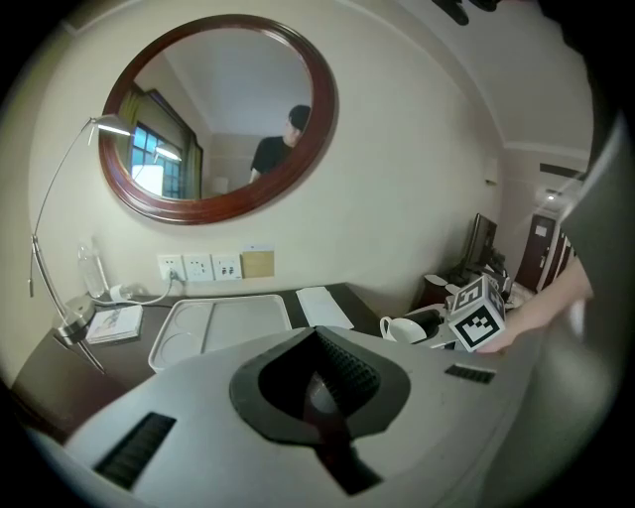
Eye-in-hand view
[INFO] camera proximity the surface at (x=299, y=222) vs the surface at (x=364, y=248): The surface at (x=299, y=222)
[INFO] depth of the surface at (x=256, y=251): 46.1 cm
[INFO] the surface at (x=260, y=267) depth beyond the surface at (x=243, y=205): 9.5 cm
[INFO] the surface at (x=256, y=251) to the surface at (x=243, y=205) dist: 14.8 cm
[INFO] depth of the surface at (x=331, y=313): 43.0 cm
